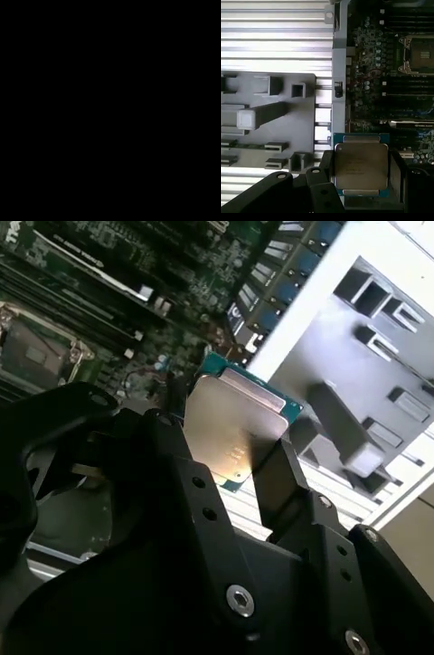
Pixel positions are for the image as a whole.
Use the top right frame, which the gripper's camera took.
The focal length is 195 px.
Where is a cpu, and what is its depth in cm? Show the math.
Position in the image: (360, 168)
Edge pixels: (361, 133), (361, 195)
Apparent size = 195 - 133 = 62 px
True size ~ 5.0 cm
Depth = focal length * true size / apparent size = 195 * 5.0 / 62 = 15.7 cm
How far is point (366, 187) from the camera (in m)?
0.157
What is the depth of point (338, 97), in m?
0.240
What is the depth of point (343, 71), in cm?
23.8
